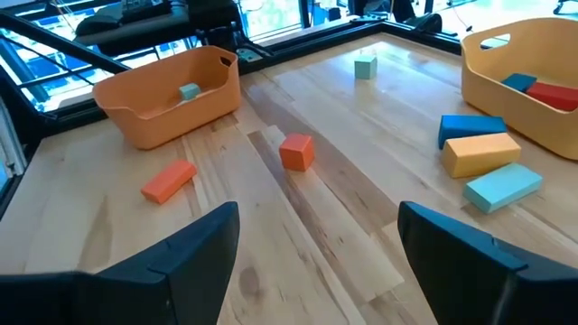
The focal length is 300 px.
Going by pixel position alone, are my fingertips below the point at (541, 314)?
no
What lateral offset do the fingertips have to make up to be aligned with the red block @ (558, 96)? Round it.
right: 31 centimeters
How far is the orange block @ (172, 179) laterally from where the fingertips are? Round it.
left: 15 centimeters
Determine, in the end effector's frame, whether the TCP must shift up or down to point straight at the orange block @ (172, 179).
down
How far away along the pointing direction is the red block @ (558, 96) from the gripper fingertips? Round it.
26 centimeters
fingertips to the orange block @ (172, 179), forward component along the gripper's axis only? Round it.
22 centimeters
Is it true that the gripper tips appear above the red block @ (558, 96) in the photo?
no
